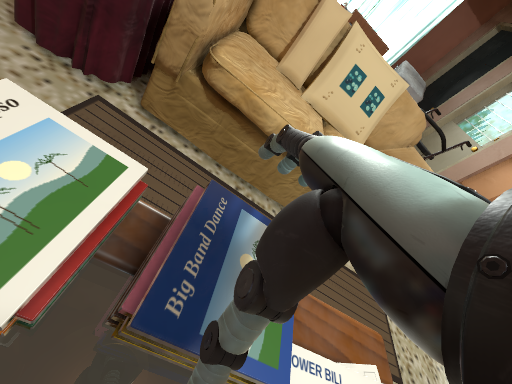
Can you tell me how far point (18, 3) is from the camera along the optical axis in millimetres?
779

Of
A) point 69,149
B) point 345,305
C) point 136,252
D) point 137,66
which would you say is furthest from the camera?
point 345,305

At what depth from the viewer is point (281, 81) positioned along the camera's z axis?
3.448 ft

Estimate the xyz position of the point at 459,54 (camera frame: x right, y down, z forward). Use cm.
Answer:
(297.1, -200.8, 331.8)

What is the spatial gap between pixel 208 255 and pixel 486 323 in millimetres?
170

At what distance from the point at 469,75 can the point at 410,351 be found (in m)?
3.625

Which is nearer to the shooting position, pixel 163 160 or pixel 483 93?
pixel 163 160

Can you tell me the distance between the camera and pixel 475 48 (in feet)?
10.582

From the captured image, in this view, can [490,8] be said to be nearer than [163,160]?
No

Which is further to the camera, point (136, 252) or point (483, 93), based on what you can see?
point (483, 93)

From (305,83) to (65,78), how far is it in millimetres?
1108

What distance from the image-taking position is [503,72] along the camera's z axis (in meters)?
2.586

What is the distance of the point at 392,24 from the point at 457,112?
1.667m

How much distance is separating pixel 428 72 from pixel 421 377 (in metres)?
4.230

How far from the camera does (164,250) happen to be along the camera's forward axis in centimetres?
17.5

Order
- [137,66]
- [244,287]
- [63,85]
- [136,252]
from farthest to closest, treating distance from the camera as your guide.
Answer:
[137,66]
[63,85]
[136,252]
[244,287]

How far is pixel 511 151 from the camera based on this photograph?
208.2 centimetres

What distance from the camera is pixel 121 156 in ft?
0.682

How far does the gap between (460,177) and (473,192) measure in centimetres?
304.3

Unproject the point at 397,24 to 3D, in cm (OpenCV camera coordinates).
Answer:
(211.0, -249.7, 338.8)

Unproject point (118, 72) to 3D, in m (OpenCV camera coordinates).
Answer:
(-0.571, -0.496, 0.943)

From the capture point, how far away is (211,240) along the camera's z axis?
194mm

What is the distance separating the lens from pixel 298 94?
1.137m
